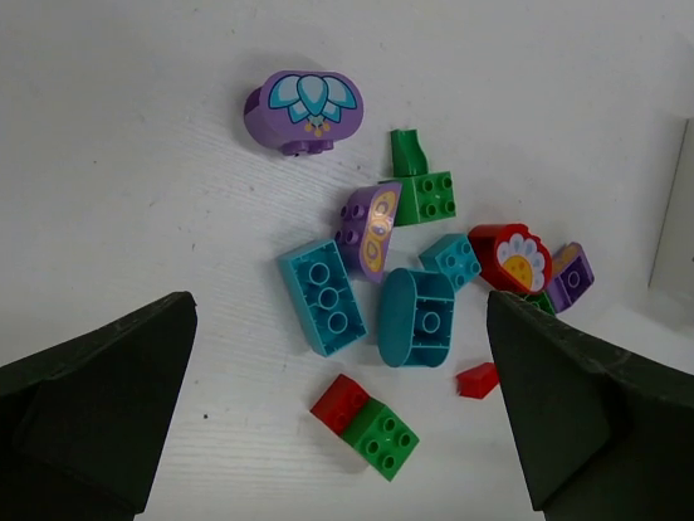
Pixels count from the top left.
As seen in the photo, from the purple brick seen at (369, 213) the gripper is off to the left.
In the image, the sideways direction away from the studded green lego seen at (376, 433) for the gripper is left.
Sliding the purple brick seen at (369, 213) over to the studded green lego seen at (376, 433) would move it in the image in this vertical direction: down.
